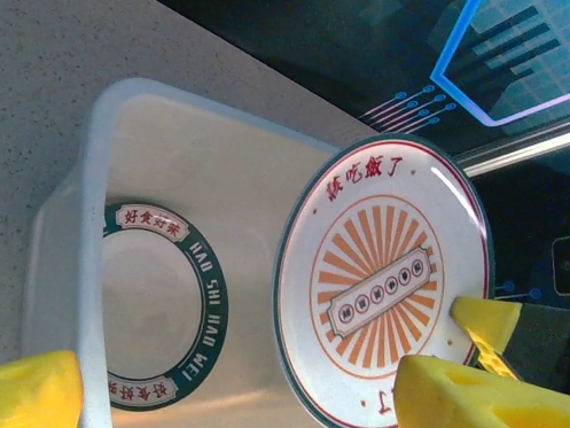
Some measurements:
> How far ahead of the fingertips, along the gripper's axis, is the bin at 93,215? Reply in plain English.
Looks like 5.0 in.
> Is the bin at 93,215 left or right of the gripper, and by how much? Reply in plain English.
Probably 2.8 in left.
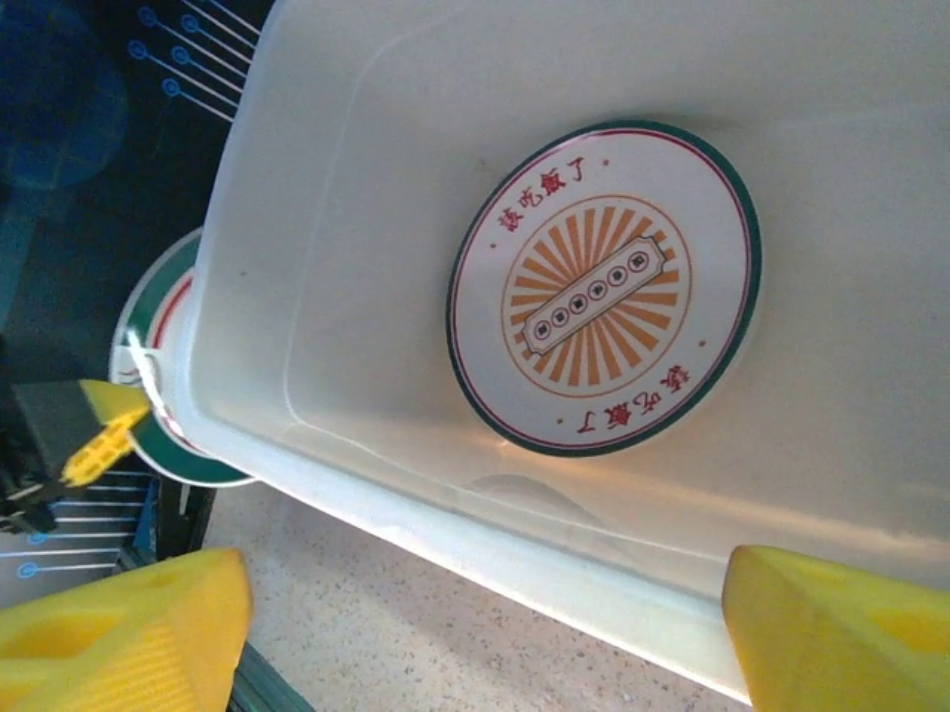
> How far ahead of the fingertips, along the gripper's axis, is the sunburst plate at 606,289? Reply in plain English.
Looks like 8.8 in.
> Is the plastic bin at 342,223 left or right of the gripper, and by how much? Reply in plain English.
Probably 3.0 in left.
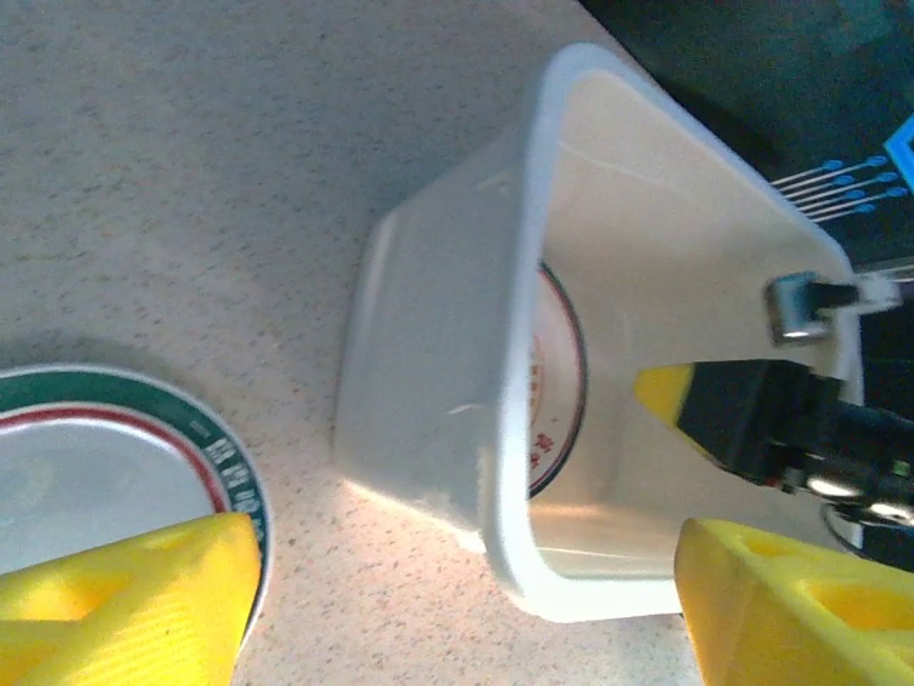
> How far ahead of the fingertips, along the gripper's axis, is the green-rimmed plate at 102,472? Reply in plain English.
Looks like 5.1 in.
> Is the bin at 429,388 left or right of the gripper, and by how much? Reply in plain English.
Probably 0.6 in left.
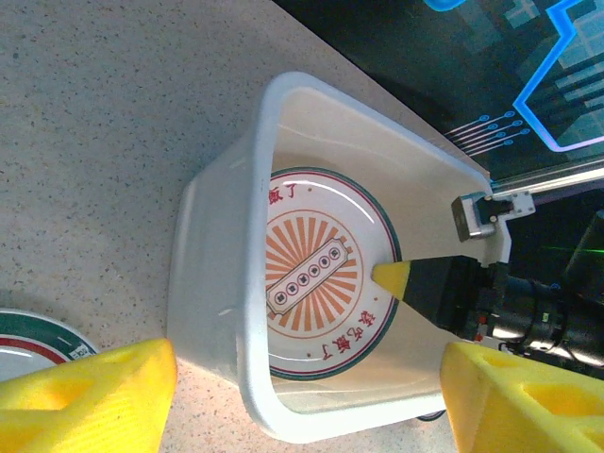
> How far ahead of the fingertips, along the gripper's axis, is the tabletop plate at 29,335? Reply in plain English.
Looks like 4.9 in.
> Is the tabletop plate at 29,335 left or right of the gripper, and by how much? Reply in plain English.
Probably 7.7 in left.
